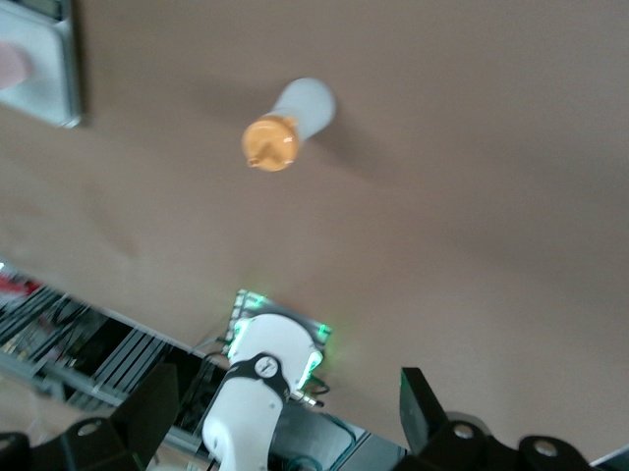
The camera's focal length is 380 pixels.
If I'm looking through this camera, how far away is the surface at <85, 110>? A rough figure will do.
608 mm
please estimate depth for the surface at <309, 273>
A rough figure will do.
666 mm
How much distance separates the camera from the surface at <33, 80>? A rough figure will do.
558 mm
